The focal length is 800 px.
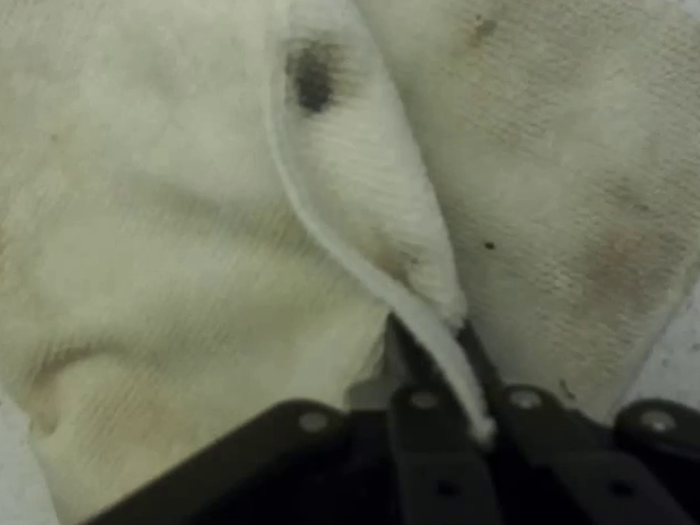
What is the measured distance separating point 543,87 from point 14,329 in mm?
145

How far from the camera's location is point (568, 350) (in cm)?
20.5

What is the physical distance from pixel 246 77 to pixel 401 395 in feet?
0.298

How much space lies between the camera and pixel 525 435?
121 millimetres

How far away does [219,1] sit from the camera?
0.182m

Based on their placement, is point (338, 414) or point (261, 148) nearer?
point (338, 414)

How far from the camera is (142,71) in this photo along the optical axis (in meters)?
0.188

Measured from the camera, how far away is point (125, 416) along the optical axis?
0.204 m

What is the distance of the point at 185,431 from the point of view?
205 mm

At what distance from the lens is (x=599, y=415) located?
8.21 inches

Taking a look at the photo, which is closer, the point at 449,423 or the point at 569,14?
the point at 449,423

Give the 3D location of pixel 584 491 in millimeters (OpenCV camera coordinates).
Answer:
(28, 28, 100)

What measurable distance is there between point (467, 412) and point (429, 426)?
13 mm

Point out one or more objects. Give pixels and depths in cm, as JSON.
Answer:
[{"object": "thin pale hem", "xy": [291, 174], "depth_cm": 18.2}, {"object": "cloth", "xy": [121, 110], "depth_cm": 19.0}]

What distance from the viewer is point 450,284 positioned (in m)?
0.173

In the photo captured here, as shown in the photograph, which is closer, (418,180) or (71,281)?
(418,180)

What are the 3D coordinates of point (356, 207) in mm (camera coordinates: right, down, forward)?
(1, -12, 178)
